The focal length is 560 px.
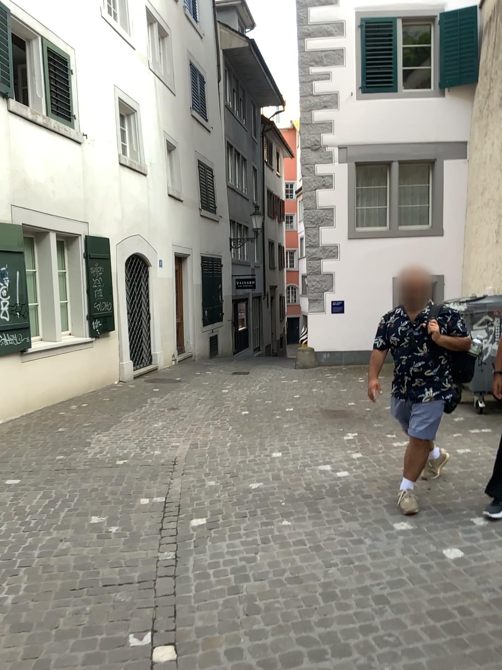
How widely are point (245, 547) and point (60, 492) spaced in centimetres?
189

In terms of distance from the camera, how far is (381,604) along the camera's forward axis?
2576 millimetres

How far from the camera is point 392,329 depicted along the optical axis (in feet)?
12.6

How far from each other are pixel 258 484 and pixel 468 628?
88.6 inches

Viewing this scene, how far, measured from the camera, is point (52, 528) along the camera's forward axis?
12.3 feet

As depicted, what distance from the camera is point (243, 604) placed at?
8.79ft

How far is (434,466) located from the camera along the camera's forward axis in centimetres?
423

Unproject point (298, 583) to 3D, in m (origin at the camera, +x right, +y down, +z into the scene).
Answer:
(0.25, 1.30, 2.83)

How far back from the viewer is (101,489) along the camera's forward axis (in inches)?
178

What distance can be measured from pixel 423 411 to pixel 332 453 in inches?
55.6

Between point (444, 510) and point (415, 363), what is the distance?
96cm

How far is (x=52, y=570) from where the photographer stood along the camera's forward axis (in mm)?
3152

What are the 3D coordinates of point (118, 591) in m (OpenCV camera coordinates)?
(-0.69, 1.38, 2.91)

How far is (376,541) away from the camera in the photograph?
323 centimetres

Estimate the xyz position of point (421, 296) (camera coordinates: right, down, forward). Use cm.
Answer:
(114, -21, 370)

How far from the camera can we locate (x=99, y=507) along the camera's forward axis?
13.5 ft

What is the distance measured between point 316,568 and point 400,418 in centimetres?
123
